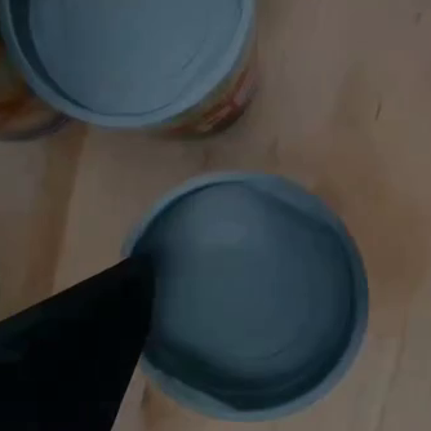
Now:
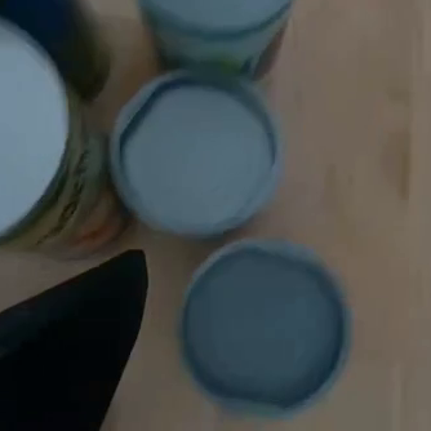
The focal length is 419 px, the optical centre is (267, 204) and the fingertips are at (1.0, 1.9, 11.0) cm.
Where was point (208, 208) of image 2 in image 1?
[140, 92]
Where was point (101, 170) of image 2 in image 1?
out of view
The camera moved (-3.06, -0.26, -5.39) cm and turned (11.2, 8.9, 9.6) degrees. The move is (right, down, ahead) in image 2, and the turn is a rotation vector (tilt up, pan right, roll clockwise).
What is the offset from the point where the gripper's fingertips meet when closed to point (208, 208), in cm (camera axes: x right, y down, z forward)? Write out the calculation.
Same point in image 1: (140, 92)
Lens distortion: small
With the camera's turn undone = (140, 92) rotated by (-11.2, -8.9, -9.6) degrees = (59, 201)
Disparity in x = 59 - 208 = -149 px
Pixels from centre = 59 - 267 = -208 px
Depth = (focal length · move right - pixels from centre · move ahead) / disparity = (419 · (-3.06) - (-208) · (-5.39)) / (-149) = (-1282.14 - 1121.12) / (-149) = -2403.26 / (-149) = 16.1 cm
Right of the camera = (x - centre x) · depth / focal length = (208 - 267) · 16.1 / 419 = -2.3 cm
Down from the camera = (y - centre y) · depth / focal length = (208 - 204) · 16.1 / 419 = 0.2 cm
Offset = (right, down, depth) - fingertips = (-2.3, 0.2, 16.1) - (1.0, 1.9, 11.0) = (-3.3, -1.7, 5.1) cm
Between the fingers? no
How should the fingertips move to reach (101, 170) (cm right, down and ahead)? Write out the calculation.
Same point in image 1: out of view, so can't triangulate
Depth ≈ 14.7 cm
Right of the camera = (x - centre x) · depth / focal length = (101 - 267) · 14.7 / 419 = -5.8 cm
Down from the camera = (y - centre y) · depth / focal length = (170 - 204) · 14.7 / 419 = -1.2 cm
Offset = (right, down, depth) - fingertips = (-5.8, -1.2, 14.7) - (1.0, 1.9, 11.0) = (-6.8, -3.1, 3.7) cm
Between the fingers? no
